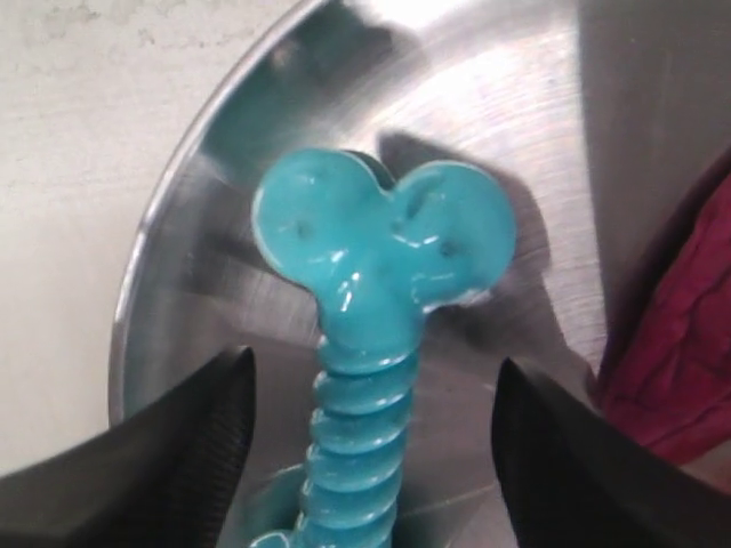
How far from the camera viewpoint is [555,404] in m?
0.095

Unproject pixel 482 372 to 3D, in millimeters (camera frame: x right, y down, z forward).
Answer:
(32, 32, 151)

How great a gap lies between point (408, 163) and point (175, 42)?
6.5 cm

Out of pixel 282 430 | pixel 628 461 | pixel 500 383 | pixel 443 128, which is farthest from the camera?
pixel 282 430

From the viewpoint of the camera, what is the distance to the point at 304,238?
0.121 meters

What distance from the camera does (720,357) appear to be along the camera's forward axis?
4.79 inches

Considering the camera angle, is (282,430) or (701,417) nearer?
(701,417)

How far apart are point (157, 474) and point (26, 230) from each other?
113 millimetres

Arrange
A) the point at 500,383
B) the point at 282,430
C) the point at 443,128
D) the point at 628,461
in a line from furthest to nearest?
the point at 282,430 → the point at 443,128 → the point at 500,383 → the point at 628,461

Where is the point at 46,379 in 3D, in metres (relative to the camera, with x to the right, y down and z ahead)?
(-0.091, 0.037, 0.163)

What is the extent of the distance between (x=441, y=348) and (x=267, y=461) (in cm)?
6.0

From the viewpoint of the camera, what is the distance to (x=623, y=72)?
0.431 ft

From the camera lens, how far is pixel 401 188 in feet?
0.418

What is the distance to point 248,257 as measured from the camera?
0.149m

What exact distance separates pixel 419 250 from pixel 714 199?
0.236 ft

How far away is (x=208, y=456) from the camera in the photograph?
0.092 meters

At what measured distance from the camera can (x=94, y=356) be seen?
0.526 ft

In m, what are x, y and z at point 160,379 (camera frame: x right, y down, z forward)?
(-0.056, 0.035, 0.156)

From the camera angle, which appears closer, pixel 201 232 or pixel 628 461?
pixel 628 461

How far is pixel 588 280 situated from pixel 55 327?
0.145 metres

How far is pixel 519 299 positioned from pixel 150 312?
9.8cm

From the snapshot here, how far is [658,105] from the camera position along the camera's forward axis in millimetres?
131

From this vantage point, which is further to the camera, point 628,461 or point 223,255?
point 223,255
